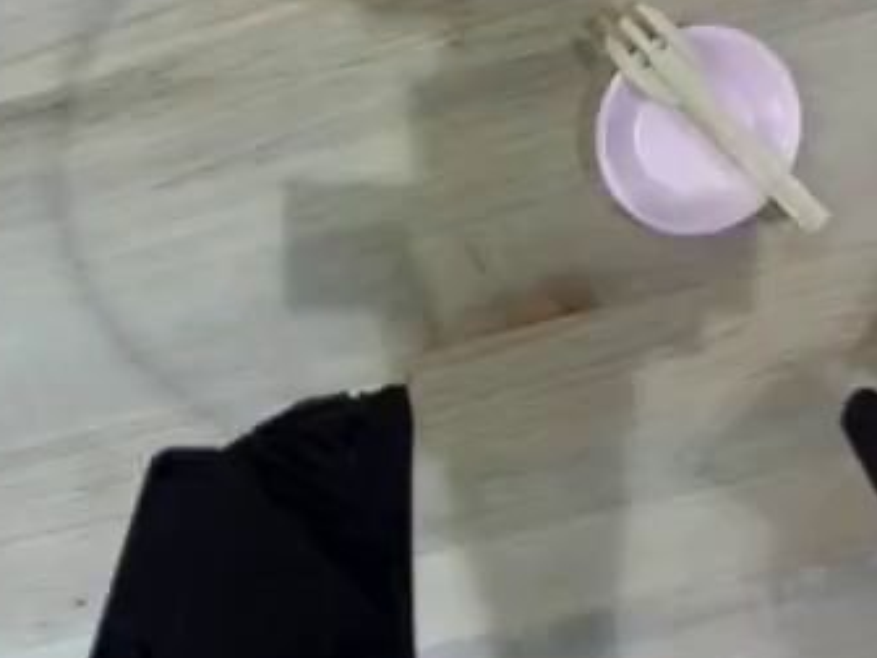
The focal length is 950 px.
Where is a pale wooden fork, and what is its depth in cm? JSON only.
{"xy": [646, 45], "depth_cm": 35.3}
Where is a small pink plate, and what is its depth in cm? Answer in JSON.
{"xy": [679, 186], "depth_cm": 37.9}
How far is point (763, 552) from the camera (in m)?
0.427
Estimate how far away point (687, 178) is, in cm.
37.8
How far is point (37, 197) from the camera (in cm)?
37.8
